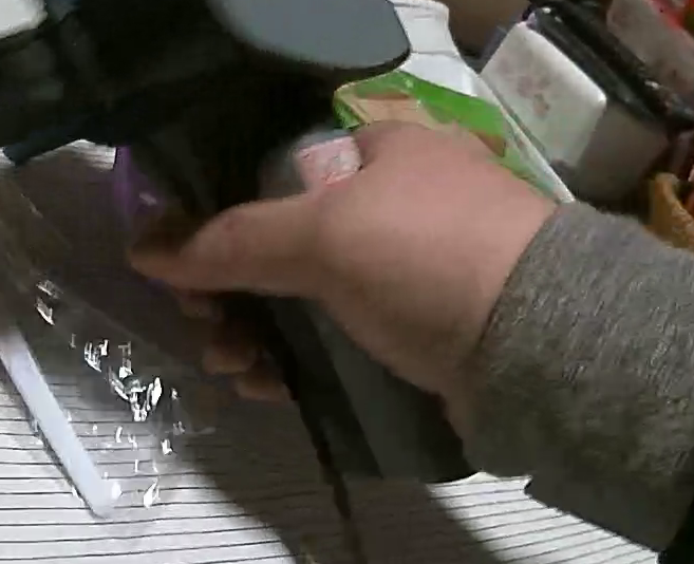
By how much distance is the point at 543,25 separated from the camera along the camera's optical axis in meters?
0.59

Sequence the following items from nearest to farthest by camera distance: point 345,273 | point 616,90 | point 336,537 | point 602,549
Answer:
1. point 345,273
2. point 336,537
3. point 602,549
4. point 616,90

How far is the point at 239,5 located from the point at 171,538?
5.51 inches

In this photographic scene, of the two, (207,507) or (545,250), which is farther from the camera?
(207,507)

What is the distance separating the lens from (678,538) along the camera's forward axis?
0.11m

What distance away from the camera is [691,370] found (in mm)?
104

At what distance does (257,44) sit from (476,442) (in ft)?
0.28

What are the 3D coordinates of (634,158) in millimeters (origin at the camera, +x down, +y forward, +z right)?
(-119, 546, 257)

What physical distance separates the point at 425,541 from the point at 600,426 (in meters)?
0.12

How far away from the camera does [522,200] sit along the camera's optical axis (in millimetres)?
131

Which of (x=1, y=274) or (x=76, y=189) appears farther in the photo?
(x=76, y=189)

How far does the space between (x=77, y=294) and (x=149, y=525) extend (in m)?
0.09

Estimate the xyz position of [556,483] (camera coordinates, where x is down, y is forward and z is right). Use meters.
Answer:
(0.038, 0.119, 0.041)

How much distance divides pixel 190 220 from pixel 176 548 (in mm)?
92

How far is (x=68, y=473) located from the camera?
0.558ft

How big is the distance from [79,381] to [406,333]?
121mm

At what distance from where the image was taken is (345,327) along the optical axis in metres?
0.13

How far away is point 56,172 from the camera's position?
261 mm

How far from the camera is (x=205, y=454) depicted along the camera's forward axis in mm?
197

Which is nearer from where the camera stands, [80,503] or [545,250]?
[545,250]

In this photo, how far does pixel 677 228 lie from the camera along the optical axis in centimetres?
42.9

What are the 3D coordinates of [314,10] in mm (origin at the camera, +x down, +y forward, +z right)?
(-55, 124, -7)

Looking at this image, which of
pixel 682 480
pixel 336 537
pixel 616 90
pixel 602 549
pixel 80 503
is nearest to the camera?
pixel 682 480
